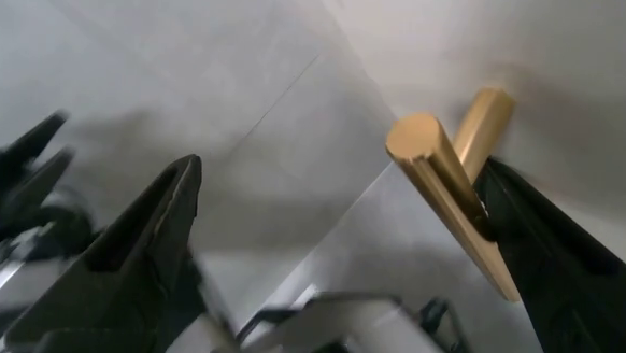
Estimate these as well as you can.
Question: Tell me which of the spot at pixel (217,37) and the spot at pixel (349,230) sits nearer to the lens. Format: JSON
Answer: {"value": "spot at pixel (217,37)"}

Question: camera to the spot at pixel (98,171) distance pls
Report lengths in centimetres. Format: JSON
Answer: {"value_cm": 55.5}

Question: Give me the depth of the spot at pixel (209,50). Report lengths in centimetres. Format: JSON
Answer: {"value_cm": 49.4}

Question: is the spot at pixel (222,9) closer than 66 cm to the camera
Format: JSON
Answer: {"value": true}

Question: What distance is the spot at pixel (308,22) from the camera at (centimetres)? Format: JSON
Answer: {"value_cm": 52.4}

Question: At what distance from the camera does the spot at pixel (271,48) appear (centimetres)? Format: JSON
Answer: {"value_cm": 52.6}

